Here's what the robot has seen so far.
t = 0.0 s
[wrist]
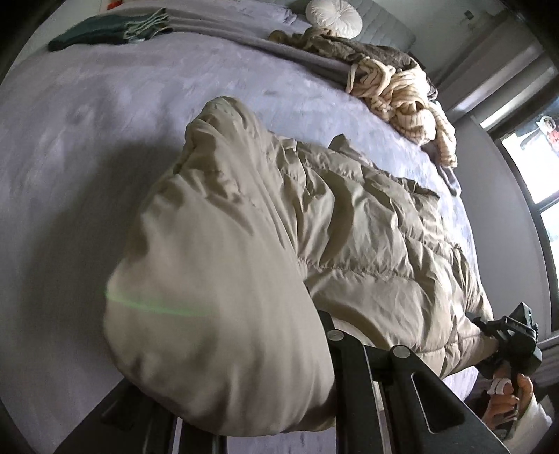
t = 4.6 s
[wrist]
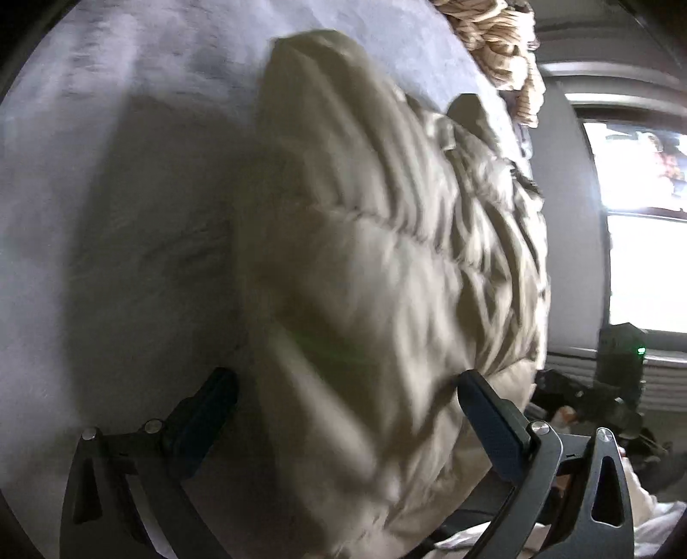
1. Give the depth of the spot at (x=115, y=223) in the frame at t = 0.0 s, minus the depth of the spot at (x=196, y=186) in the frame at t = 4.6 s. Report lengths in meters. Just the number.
0.068
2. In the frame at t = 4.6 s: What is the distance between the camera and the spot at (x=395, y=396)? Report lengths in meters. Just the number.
0.081
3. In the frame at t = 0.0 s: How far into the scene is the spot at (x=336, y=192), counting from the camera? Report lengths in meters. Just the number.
0.209
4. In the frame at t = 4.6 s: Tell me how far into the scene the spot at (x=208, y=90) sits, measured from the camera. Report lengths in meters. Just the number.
0.079
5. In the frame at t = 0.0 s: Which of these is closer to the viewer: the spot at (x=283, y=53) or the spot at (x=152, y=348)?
spot at (x=152, y=348)
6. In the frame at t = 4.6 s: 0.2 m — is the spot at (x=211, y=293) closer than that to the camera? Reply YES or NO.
YES
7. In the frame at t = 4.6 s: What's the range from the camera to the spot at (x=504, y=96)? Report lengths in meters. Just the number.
0.512
